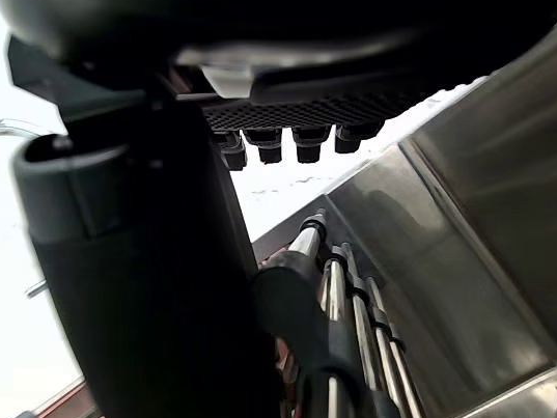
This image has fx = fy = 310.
| pixel (19, 59) depth value | 50 mm. |
| pixel (221, 241) range from camera | 61 mm. |
| Distance (pixel (506, 150), pixel (19, 59)) | 279 mm. |
